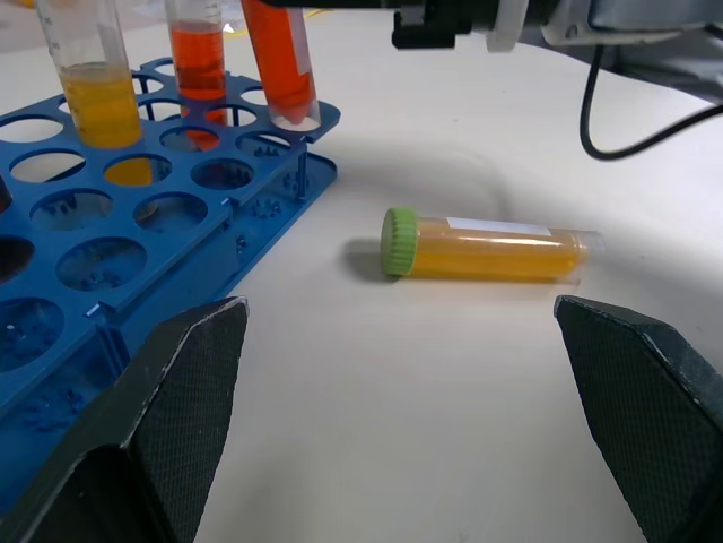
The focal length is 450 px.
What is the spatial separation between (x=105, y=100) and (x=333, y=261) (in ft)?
0.424

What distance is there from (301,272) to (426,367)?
80 mm

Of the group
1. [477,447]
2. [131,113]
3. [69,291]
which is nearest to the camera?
[69,291]

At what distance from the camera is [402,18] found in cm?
19.1

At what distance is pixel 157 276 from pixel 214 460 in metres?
0.099

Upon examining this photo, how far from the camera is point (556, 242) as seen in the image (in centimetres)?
23.3

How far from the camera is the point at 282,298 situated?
21.5 cm

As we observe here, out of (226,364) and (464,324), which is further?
(464,324)

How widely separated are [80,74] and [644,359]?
0.224m

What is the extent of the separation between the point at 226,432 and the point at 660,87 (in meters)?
0.686

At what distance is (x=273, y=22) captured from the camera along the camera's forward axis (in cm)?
20.7

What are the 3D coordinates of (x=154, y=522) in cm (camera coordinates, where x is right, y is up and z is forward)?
(-2.9, -3.5, 6.1)

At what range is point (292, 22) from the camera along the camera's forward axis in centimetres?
20.7

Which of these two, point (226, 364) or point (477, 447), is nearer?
point (226, 364)

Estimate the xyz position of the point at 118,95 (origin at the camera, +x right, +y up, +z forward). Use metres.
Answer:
(-0.110, 0.080, 0.199)

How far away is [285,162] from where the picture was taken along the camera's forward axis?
8.76 inches

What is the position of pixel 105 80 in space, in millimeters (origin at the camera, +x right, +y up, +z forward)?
(-112, 83, 192)

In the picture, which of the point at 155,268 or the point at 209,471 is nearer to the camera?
the point at 209,471

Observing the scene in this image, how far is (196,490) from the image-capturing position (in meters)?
0.070

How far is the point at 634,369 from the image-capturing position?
0.072 meters

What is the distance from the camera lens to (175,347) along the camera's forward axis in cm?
6.8

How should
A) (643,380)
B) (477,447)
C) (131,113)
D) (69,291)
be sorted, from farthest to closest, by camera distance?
(131,113)
(477,447)
(69,291)
(643,380)

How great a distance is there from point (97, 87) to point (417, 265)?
0.166m
